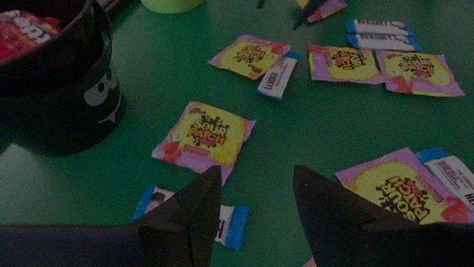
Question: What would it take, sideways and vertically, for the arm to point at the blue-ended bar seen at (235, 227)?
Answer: About 1 cm left and 8 cm down.

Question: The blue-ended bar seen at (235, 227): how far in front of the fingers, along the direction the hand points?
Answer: Looks like 6 cm.

